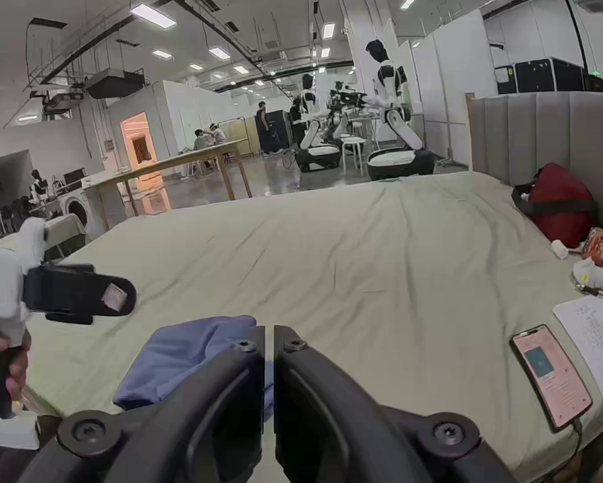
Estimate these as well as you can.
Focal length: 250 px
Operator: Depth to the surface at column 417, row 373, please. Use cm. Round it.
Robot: 28 cm
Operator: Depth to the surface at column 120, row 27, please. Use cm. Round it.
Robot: 271 cm
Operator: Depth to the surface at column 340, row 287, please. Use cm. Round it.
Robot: 48 cm
